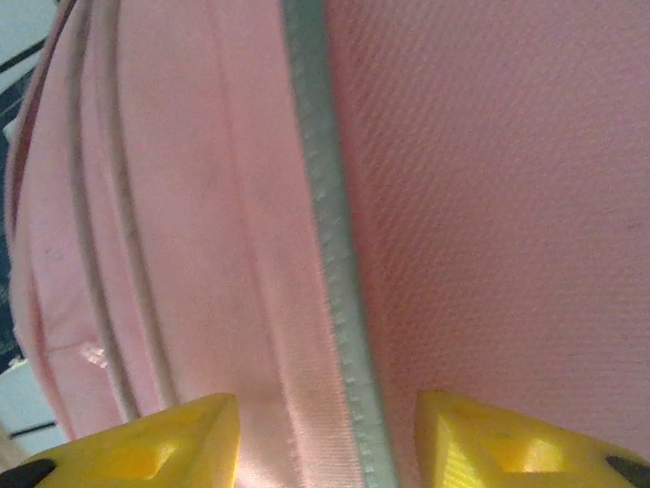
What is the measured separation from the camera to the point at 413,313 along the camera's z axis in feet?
0.29

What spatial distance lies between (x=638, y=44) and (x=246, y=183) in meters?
0.08

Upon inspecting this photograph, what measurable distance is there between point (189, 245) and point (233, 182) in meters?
0.02

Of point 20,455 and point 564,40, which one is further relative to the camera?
point 20,455

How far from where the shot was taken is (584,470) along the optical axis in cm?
6.0

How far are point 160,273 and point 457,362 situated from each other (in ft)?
0.24

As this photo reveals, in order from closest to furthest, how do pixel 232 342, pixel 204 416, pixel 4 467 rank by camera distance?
1. pixel 204 416
2. pixel 232 342
3. pixel 4 467

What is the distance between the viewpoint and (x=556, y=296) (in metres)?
0.09

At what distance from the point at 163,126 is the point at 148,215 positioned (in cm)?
2.2

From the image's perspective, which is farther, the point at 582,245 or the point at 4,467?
the point at 4,467

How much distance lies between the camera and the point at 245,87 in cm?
8.7

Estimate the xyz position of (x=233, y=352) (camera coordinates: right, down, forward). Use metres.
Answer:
(-0.022, 0.026, 0.103)

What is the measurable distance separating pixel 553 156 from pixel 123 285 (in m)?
0.11

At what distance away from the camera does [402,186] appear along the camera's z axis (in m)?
0.09

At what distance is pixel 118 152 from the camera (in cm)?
10.7

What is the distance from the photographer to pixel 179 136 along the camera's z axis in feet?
0.32

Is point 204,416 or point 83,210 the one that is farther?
point 83,210

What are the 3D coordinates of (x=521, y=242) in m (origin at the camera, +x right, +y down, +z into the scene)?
(0.039, 0.000, 0.087)

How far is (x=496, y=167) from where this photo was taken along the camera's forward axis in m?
0.09

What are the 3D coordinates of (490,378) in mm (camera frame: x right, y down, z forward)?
(35, 28, 91)

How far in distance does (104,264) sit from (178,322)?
30 mm

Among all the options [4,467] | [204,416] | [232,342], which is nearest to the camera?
[204,416]

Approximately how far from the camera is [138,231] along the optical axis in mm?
109
